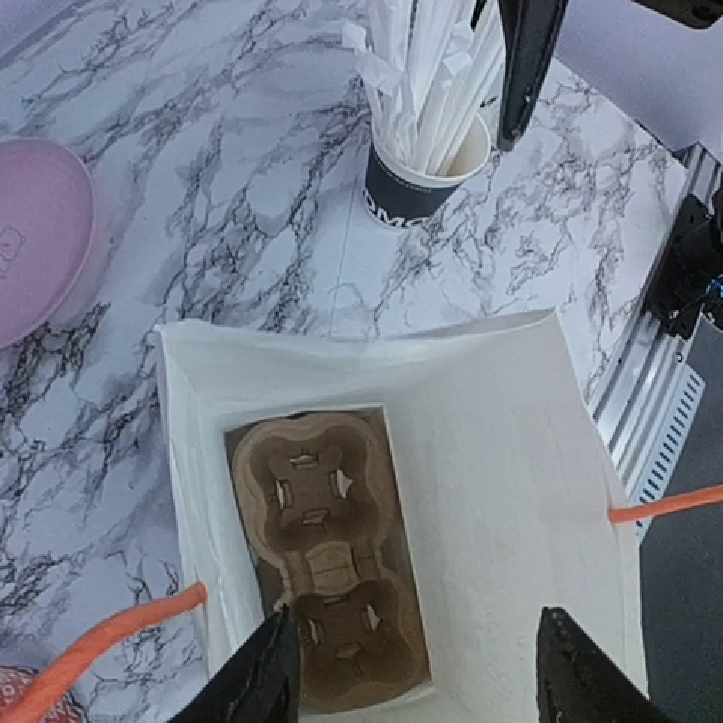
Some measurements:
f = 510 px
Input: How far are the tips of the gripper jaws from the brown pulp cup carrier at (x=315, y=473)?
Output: I estimate 28.0 cm.
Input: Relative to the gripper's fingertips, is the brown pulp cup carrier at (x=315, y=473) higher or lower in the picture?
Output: The brown pulp cup carrier at (x=315, y=473) is higher in the picture.
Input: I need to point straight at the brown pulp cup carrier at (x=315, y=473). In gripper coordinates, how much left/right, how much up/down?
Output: Go 7.3 cm to the left and 13.2 cm down.
